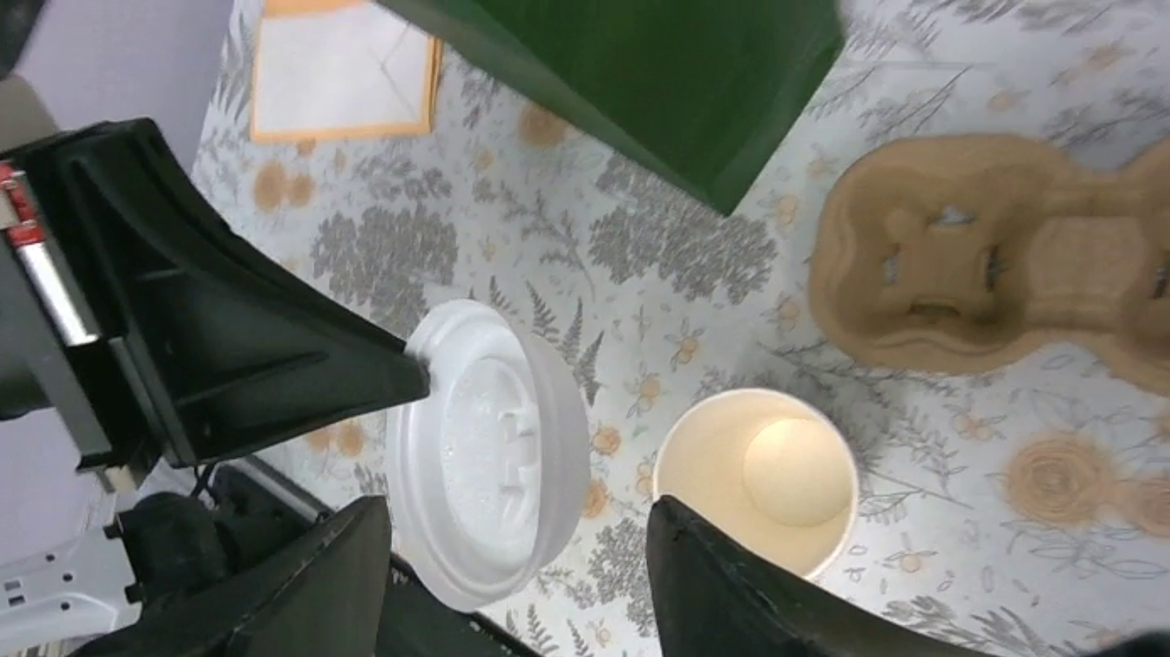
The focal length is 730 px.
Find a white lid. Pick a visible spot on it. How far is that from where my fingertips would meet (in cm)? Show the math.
Where the fingertips would meet: pixel (514, 504), depth ≈ 14.9 cm
White lid: pixel (488, 443), depth ≈ 22.9 cm
Ahead = object depth - fingertip depth = 22.9 - 14.9 = 8.0 cm
Right of the fingertips ≈ -0.9 cm
Down from the fingertips ≈ -0.9 cm
Straight-line distance = √(ahead² + right² + down²) = √(8.0² + (-0.9)² + (-0.9)²) = 8.1 cm
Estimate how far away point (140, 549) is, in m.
0.496
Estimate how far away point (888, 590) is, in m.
0.386
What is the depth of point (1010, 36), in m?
0.357
